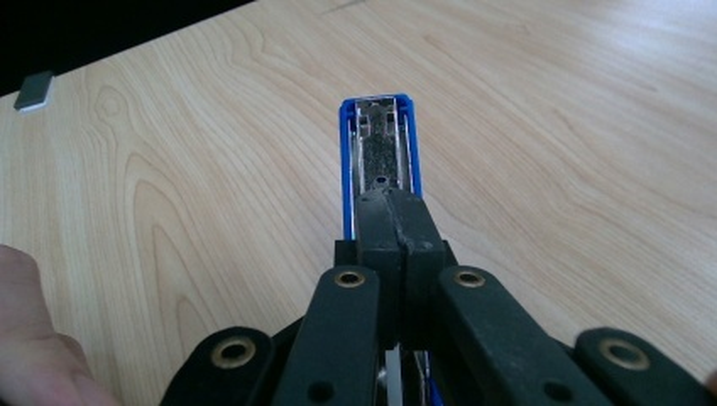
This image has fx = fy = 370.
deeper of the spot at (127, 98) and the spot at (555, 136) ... the spot at (127, 98)
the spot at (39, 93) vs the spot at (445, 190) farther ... the spot at (39, 93)
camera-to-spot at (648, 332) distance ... 138 millimetres
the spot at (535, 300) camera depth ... 150 millimetres
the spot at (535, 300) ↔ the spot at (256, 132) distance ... 181 millimetres
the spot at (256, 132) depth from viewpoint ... 232 millimetres
